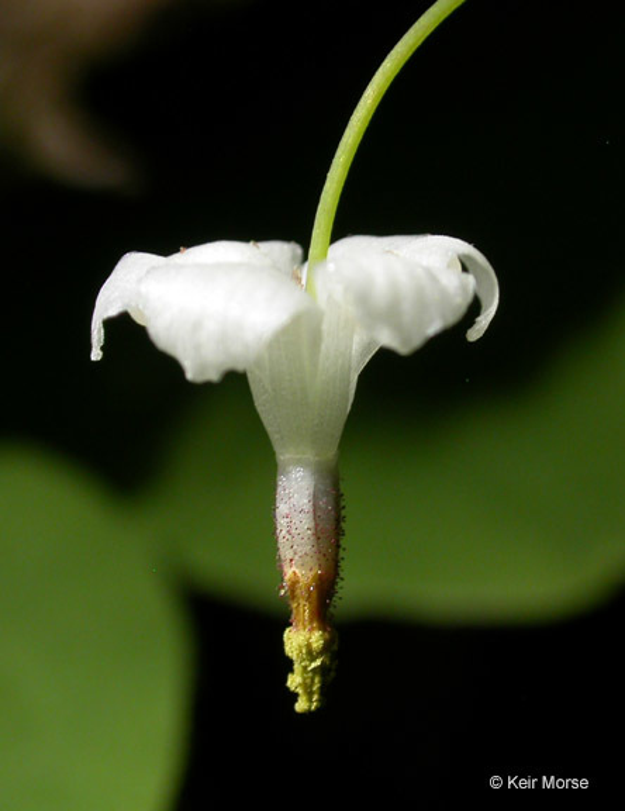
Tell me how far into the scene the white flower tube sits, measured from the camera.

approximately 3.9 centimetres

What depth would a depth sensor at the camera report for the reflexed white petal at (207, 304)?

approximately 3.6 centimetres

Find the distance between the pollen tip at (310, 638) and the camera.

approximately 3.9 centimetres

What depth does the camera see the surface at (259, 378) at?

approximately 3.9 centimetres

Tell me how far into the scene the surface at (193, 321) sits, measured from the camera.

approximately 3.6 centimetres

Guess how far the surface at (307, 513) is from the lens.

approximately 3.9 centimetres

